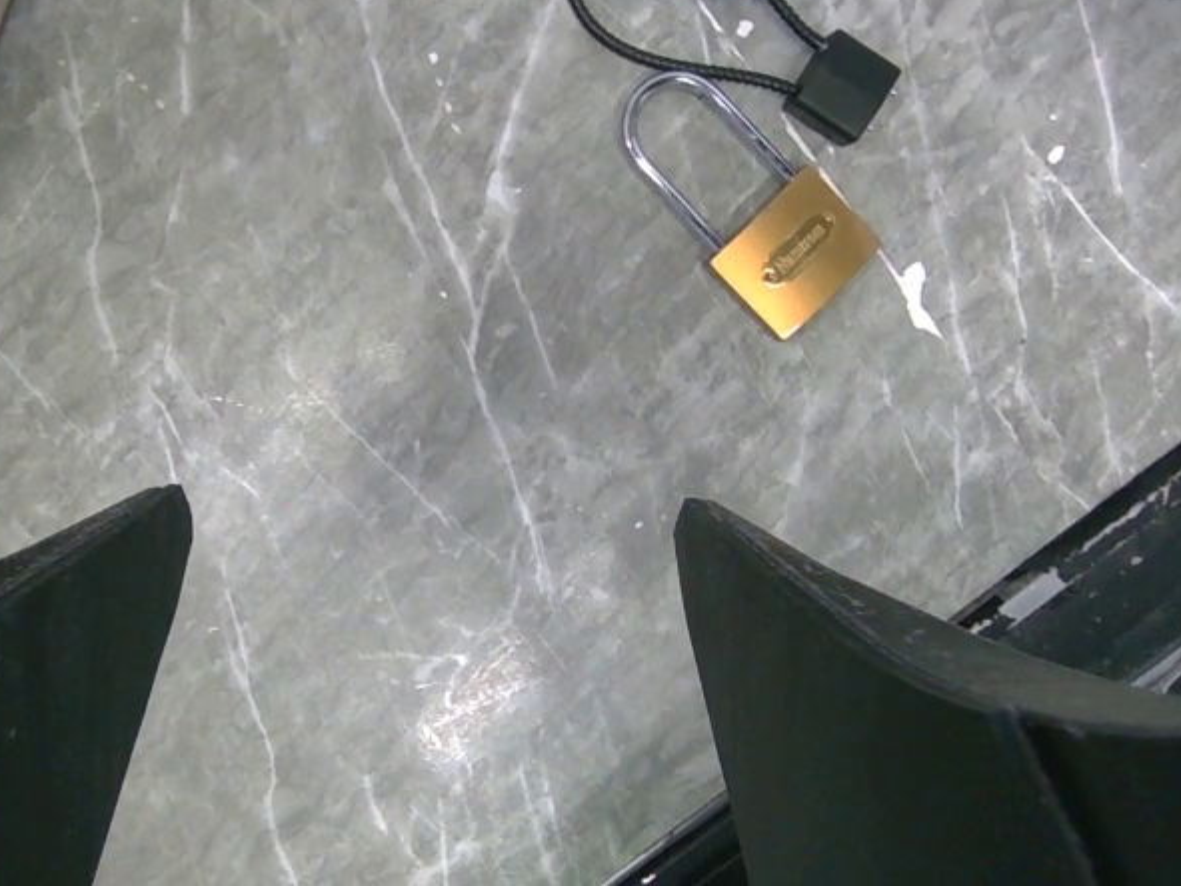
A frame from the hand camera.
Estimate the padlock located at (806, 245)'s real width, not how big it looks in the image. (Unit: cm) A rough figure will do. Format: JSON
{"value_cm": 5}

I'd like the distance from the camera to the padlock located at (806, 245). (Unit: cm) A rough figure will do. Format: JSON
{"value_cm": 34}

